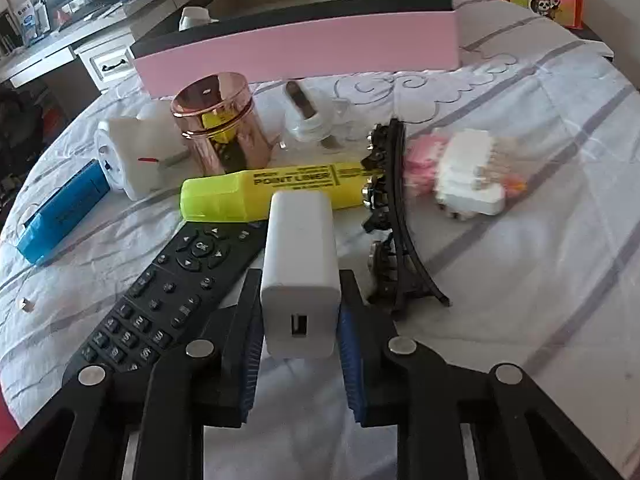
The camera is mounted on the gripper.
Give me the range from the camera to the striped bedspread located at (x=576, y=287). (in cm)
The camera is 10.4 cm from the striped bedspread located at (x=576, y=287).

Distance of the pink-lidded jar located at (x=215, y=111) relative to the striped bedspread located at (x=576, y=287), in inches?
Approximately 7.2 in.

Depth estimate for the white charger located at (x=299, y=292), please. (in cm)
Looks like 9.8 cm.

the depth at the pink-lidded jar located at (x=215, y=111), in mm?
Approximately 176 mm.

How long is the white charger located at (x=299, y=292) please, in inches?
Maybe 2.4 in.

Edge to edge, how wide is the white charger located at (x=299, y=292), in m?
I'd say 0.022 m.

